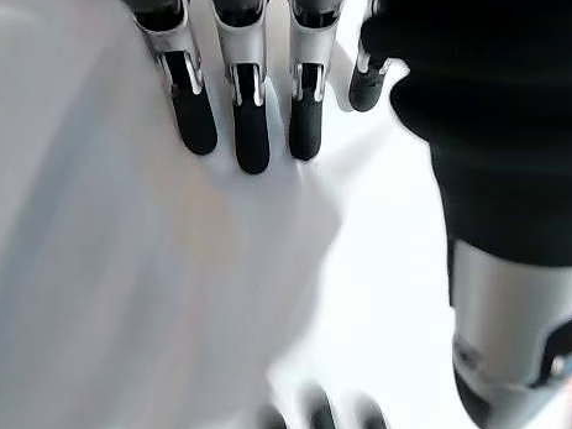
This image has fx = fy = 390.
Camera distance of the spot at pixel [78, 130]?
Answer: about 167 mm
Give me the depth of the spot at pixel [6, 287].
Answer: about 155 mm
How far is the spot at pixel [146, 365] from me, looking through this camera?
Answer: about 169 mm
